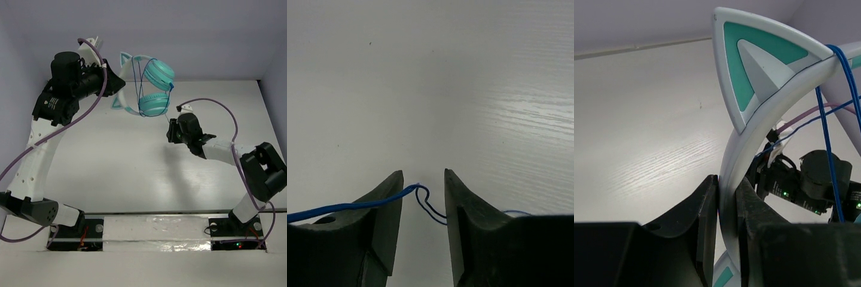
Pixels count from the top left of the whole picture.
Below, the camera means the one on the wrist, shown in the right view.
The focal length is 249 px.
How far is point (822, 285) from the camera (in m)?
0.029
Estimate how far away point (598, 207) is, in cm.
46.5
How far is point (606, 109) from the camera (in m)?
0.535
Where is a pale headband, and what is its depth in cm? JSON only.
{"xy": [741, 150], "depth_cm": 11.5}
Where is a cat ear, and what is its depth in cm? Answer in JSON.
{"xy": [754, 68], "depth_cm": 10.7}
